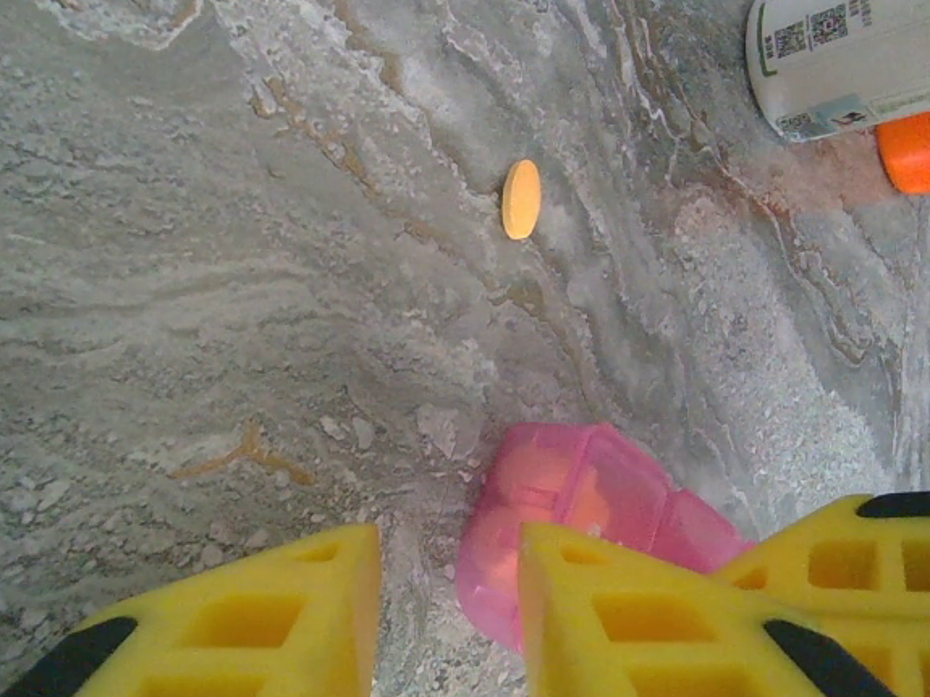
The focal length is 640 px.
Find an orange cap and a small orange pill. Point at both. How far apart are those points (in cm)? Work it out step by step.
Orange cap: at (914, 141), depth: about 24.6 cm
Small orange pill: at (519, 206), depth: about 12.6 cm
Offset in the image plane: about 17.7 cm
Depth offset = 24.6 - 12.6 = 12.0 cm
Total distance = sqrt(offset in the image plane^2 + depth offset^2) = sqrt(17.7^2 + 12.0^2) = 21.4 cm
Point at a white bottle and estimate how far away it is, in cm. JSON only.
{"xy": [846, 36], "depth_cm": 16.9}
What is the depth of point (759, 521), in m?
0.183
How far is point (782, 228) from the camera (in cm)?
20.1
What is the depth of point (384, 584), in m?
0.107
